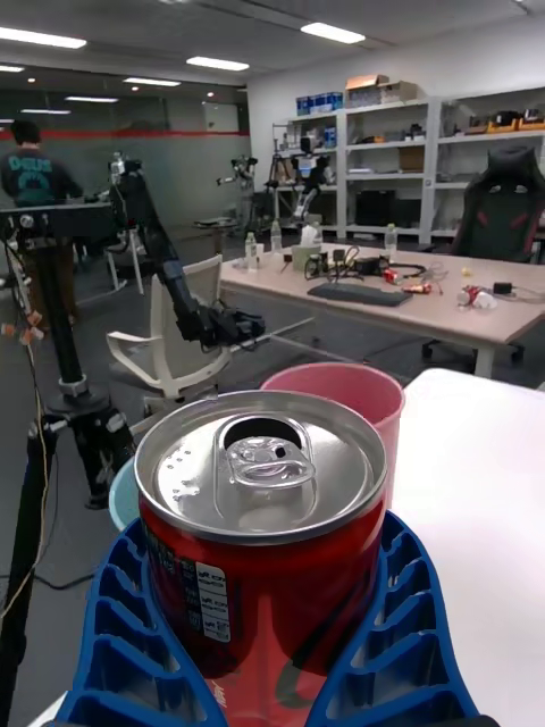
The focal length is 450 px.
[request] Along the viewing direction, how far away is pixel (462,556), in centimetres?
[reply] 55.8cm
[request] If I'm looking through this camera, how far away is pixel (120,274), in centimetres?
[reply] 579.0cm
[request] Between pixel (162,245) and pixel (505,676), which is at greater depth?
[reply] Pixel (162,245)
[request] Can you tell if pixel (28,496) is more than 100cm away from the camera? (yes/no)
[reply] No
[request] How far does the camera sit from pixel (457,560), in centimetres?
[reply] 55.2cm
[request] Can you tell how far pixel (51,428) is from the camera, in centimetres?
[reply] 69.8cm
